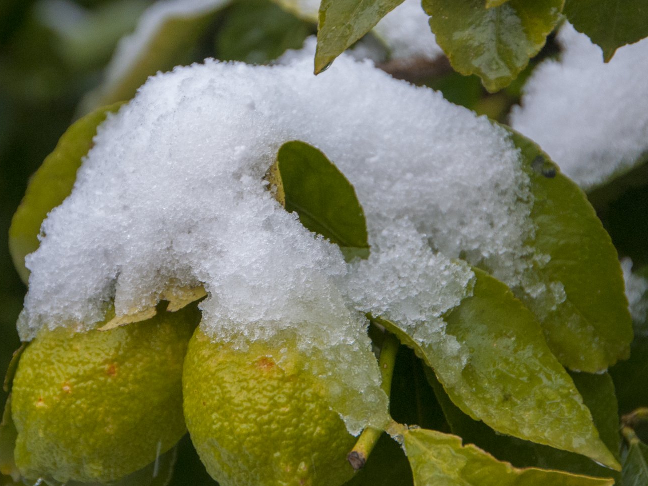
What's the camera's distance to the glossy leaf near (574, 269) (centimetres)? No need to be exact. Digits only. Answer: 36
What is the direct line distance between the yellowing leaf near (509, 372) and the point at (155, 193) (centimetres)? No need to be exact. Digits only. Answer: 13
Where along the depth axis is the point at (74, 223), counting from the camera (centimetres)? No need to be exact. Digits only. Answer: 38
Say the depth of the yellow-green citrus fruit near (262, 426). Give it in centimetres. No need to be exact. Digits only. Answer: 33
What's the depth to the yellowing leaf near (509, 372) (centimetres)? No need to be exact. Digits only. Answer: 34
Give the depth of the lemon stem near (387, 382) relative to the camera. Give it in centimetres. No need to be exact. Digits only. Answer: 34
